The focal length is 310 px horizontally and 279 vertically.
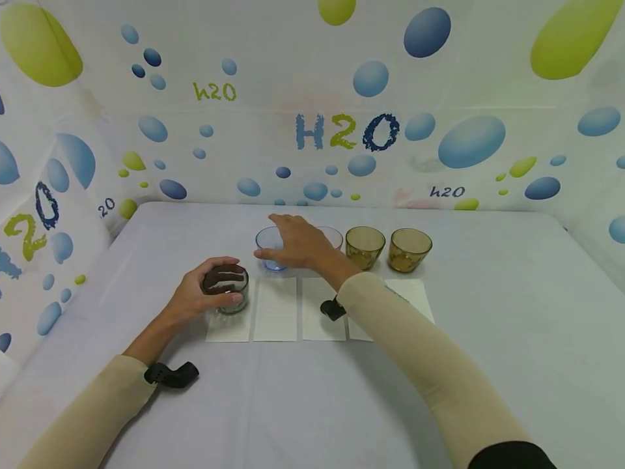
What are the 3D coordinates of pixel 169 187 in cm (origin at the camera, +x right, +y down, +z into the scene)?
(-35.0, -12.8, 74.2)

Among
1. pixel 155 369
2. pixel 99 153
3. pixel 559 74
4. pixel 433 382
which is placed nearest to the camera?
pixel 433 382

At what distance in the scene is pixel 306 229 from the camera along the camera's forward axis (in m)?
0.518

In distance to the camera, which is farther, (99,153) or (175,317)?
(99,153)

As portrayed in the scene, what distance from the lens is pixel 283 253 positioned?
503 millimetres

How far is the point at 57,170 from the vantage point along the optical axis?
0.492 meters

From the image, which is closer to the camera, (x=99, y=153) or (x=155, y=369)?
(x=155, y=369)

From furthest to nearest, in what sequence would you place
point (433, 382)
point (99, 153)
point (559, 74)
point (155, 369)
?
1. point (99, 153)
2. point (559, 74)
3. point (155, 369)
4. point (433, 382)

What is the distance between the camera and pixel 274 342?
0.497 m

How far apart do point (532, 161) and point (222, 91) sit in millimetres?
657

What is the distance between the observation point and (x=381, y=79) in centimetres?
53.5

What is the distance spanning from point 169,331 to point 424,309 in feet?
1.390

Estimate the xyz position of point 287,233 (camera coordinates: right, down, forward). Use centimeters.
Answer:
(-4.2, -0.2, 51.7)

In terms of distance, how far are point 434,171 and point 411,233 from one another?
0.618 feet

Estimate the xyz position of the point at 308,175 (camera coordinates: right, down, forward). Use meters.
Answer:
(-0.011, -0.148, 0.708)

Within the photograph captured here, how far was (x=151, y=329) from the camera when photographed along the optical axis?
424 mm

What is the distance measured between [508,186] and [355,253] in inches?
17.25

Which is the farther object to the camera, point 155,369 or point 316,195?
point 316,195

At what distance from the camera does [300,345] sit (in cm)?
49.6

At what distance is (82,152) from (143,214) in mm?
187

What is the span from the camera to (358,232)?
25.22 inches

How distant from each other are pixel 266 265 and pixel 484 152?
1.711ft

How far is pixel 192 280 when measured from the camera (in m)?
0.473
